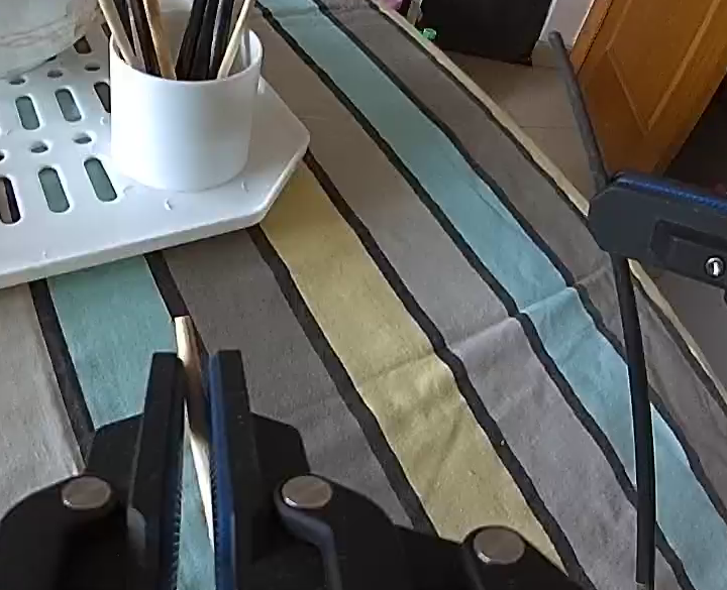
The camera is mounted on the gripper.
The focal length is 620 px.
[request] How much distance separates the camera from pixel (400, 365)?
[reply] Somewhere near 0.27 meters.
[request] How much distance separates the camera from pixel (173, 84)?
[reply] Somewhere near 0.23 meters.
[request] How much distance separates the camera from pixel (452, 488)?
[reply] Somewhere near 0.24 meters.
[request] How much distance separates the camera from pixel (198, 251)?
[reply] Somewhere near 0.27 meters.
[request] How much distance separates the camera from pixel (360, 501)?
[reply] Somewhere near 0.08 meters.
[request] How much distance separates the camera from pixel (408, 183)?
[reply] Somewhere near 0.34 meters.
